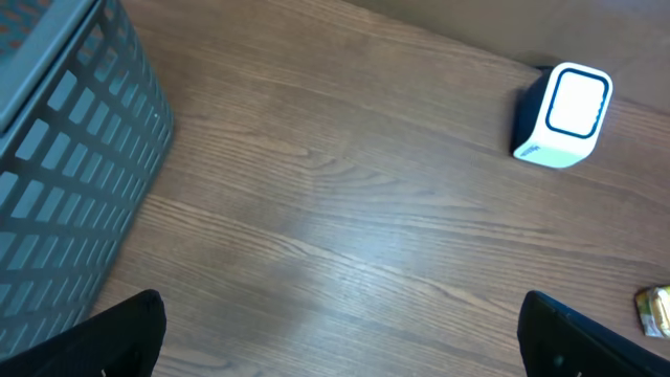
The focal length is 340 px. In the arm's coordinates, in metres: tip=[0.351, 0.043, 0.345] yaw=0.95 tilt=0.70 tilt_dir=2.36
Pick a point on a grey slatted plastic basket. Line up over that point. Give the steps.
Grey slatted plastic basket: at (63, 157)
Where the gripper would land: (297, 280)
Gap right in the image ≈ -0.175 m
Gap up in the image ≈ 0.087 m
Image right, in the arm's axes = (cos(yaw), sin(yaw)) = (cos(0.95), sin(0.95)) = (0.582, 0.813)
Image up, in the arm's axes = (-sin(yaw), cos(yaw)) = (-0.813, 0.582)
Move = gap right · image right + gap up · image up = -0.175 · (0.582, 0.813) + 0.087 · (-0.813, 0.582) = (-0.173, -0.092) m
New position = tip + move = (0.351, 0.043) + (-0.173, -0.092) = (0.178, -0.049) m
Length of the move = √((-0.173)² + (-0.092)²) = 0.196 m
Lined up to begin with (within 0.02 m)? 0.196 ≥ 0.02, so no
